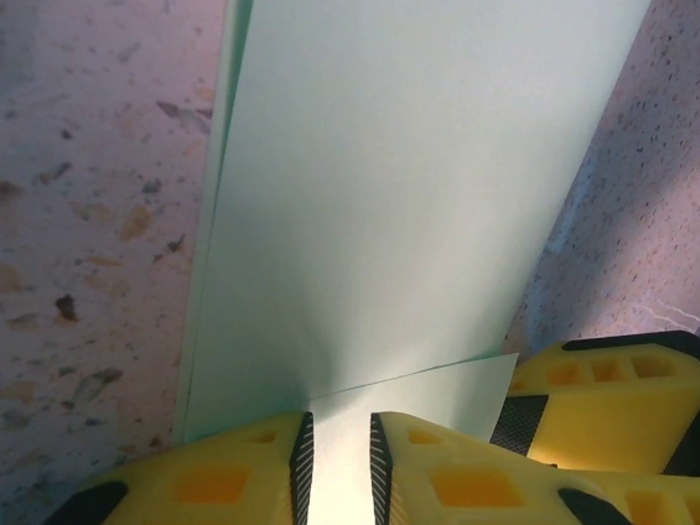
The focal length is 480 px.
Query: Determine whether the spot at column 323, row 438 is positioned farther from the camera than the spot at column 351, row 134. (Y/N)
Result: Y.
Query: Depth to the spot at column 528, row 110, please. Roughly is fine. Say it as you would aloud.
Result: Ten centimetres.
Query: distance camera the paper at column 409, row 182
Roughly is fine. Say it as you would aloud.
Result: Nine centimetres.
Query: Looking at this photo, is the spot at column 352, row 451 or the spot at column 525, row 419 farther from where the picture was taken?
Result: The spot at column 525, row 419.
